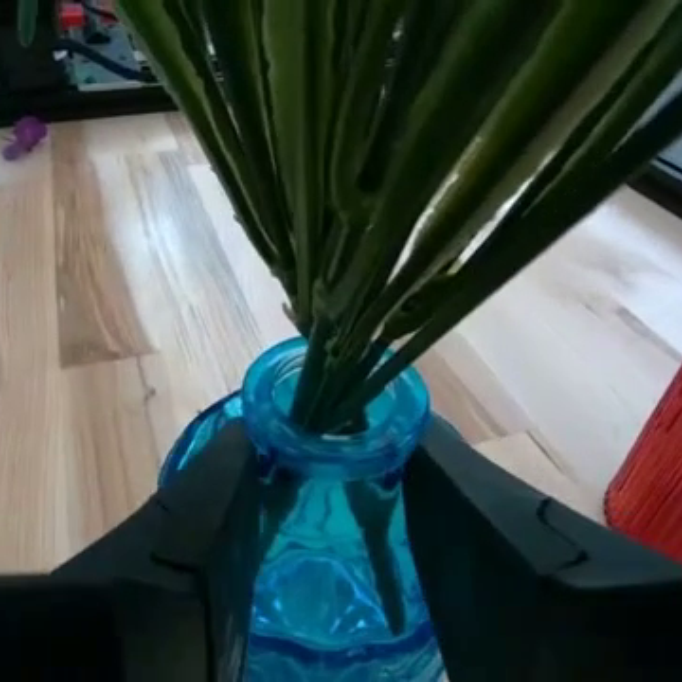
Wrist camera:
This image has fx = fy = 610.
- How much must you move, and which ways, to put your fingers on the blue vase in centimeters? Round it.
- right 0 cm, then down 2 cm, then back 2 cm
